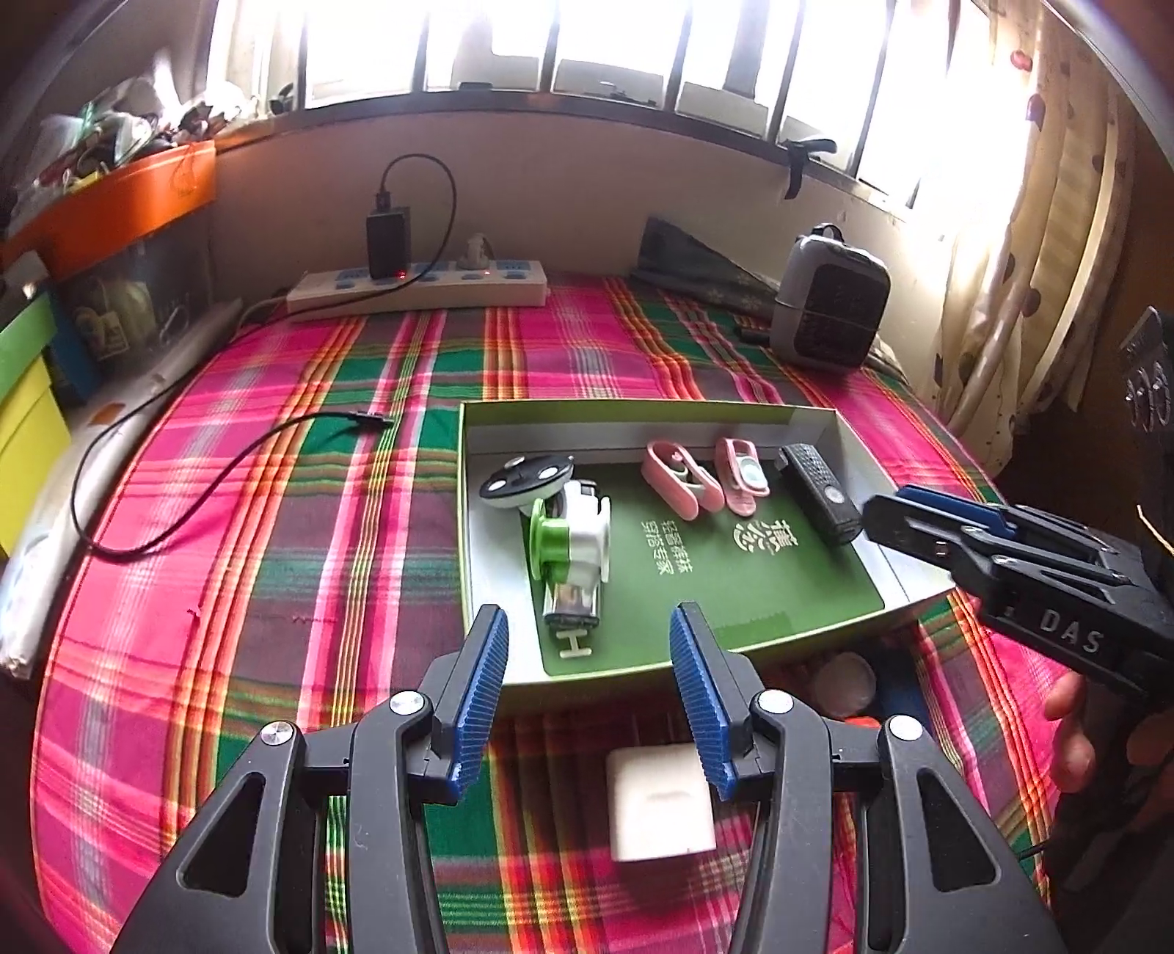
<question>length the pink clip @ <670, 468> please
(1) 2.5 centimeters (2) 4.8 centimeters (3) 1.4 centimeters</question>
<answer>2</answer>
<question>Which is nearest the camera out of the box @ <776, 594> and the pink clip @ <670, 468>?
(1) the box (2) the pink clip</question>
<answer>1</answer>
